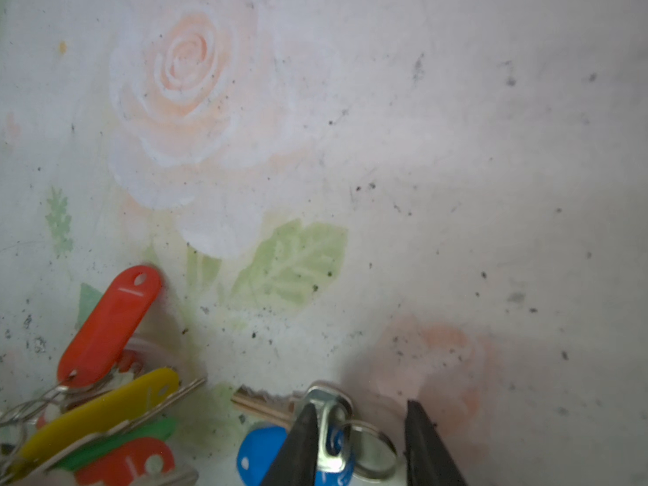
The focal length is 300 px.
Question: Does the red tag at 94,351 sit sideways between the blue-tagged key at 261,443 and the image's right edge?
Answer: no

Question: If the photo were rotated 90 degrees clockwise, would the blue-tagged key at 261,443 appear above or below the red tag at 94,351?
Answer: below

